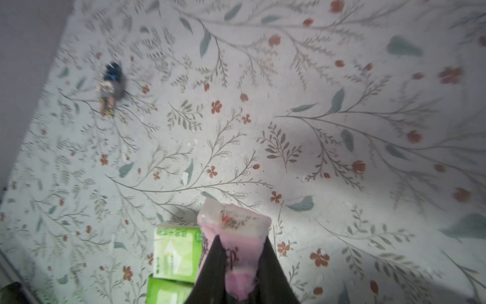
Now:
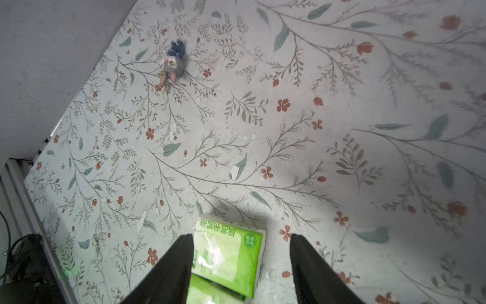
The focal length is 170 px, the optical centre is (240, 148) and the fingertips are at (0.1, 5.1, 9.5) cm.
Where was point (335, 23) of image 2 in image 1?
[247, 22]
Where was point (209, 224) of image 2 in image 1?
[164, 232]
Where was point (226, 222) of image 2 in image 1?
[180, 225]
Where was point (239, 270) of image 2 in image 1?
[194, 264]
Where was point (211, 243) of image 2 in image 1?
[168, 248]
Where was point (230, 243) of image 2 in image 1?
[184, 243]
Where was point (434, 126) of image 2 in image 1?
[335, 100]
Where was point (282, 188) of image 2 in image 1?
[226, 182]
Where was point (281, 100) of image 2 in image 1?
[214, 103]
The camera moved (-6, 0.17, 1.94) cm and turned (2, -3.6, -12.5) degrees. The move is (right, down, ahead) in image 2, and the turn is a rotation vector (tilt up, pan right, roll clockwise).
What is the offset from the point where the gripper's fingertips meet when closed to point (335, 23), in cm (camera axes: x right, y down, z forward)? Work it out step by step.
Match in image 1: (247, 22)
Lens distortion: small
Corrected for the turn = (247, 22) rotated by (-2, 3.6, 12.5) degrees = (283, 35)
Disparity in x = 283 − 335 = -52 px
Pixels from centre = 283 − 240 = 43 px
Depth = (focal length × move right − pixels from centre × move ahead) / disparity = (170 × (-6) − 43 × 1.94) / (-52) = (-1020 − 83.42) / (-52) = -1103.42 / (-52) = 21.2 cm
Right of the camera ≈ 11.8 cm
Down from the camera ≈ -14.5 cm
Offset = (right, down, depth) − fingertips = (11.8, -14.5, 21.2) − (0.1, 5.1, 9.5) = (11.7, -19.6, 11.7) cm
If I closed now, would that point be between the fingertips? no
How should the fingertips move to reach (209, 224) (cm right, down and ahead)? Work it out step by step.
Match in image 1: (164, 232)
Lens distortion: small
Corrected for the turn = (164, 232) rotated by (-2, 3.6, 12.5) degrees = (159, 220)
Disparity in x = 159 − 209 = -50 px
Pixels from centre = 159 − 240 = -81 px
Depth = (focal length × move right − pixels from centre × move ahead) / disparity = (170 × (-6) − (-81) × 1.94) / (-50) = (-1020 − (-157.14)) / (-50) = -862.86 / (-50) = 17.3 cm
Right of the camera ≈ -3.2 cm
Down from the camera ≈ 7.2 cm
Offset = (right, down, depth) − fingertips = (-3.2, 7.2, 17.3) − (0.1, 5.1, 9.5) = (-3.3, 2.1, 7.8) cm
If I closed now, would that point be between the fingertips? no
